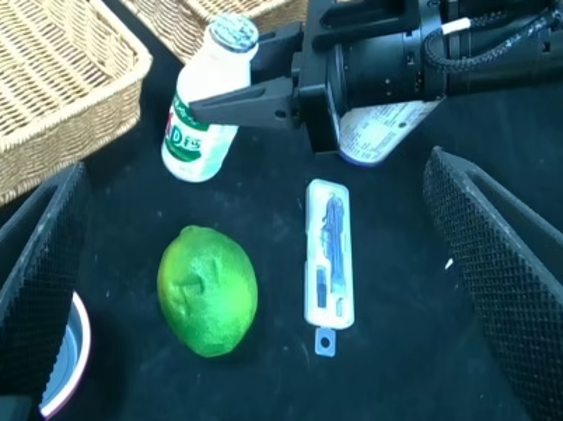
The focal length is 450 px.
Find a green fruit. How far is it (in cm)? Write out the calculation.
Pixel: (206, 272)
Edge pixels: (182, 339), (232, 239)
Apparent size = sqrt((232 - 182)^2 + (339 - 239)^2) = 112 px
True size: about 7.0 cm
Distance = focal length * true size / apparent size = 450 * 7.0 / 112 = 28.1 cm
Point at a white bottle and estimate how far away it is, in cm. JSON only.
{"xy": [216, 74], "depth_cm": 28.3}
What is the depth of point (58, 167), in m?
0.347
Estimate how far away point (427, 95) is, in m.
0.257
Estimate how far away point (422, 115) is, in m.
0.377
